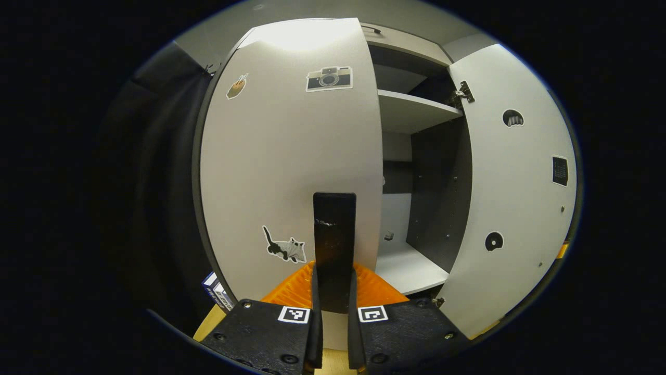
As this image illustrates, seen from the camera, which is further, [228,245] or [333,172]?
[228,245]

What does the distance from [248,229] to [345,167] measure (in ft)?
0.471

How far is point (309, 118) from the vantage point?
0.143 meters

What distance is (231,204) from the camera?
18.2 centimetres

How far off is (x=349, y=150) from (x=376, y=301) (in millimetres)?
131

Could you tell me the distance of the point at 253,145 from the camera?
0.154 meters

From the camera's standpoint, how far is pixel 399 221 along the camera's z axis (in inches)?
21.70

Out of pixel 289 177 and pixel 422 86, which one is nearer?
pixel 289 177

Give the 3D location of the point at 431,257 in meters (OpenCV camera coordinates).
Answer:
(0.279, 0.241, 0.397)

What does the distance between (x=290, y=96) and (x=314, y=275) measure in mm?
185

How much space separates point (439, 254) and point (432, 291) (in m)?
0.132

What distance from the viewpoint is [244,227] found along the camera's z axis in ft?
0.590

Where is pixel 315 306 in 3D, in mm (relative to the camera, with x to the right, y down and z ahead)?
(-12, 76, 69)

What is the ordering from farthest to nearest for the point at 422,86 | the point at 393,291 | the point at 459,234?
the point at 422,86
the point at 459,234
the point at 393,291

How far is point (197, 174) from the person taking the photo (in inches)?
7.05

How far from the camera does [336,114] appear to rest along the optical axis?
13.9cm

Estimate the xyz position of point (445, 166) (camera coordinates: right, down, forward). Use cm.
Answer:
(27.6, -5.6, 36.0)

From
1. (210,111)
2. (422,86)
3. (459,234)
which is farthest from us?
(422,86)

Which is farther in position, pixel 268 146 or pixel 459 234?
pixel 459 234

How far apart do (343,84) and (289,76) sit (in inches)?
2.51

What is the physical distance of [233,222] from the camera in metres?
0.185

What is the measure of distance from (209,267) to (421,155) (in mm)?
1042

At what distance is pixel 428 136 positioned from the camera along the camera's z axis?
0.414 meters
